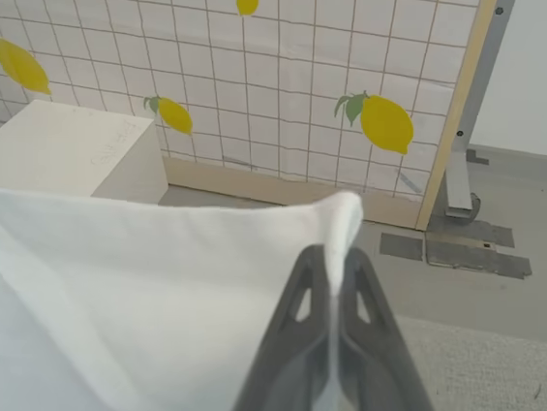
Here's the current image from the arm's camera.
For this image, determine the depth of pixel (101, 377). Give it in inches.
about 7.2in
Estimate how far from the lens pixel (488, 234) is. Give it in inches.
about 31.4in
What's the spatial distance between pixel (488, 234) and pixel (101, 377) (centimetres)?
about 75.2cm
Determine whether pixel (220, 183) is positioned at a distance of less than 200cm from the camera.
yes
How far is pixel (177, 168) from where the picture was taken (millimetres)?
about 861mm
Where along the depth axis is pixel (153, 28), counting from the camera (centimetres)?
about 68.9cm
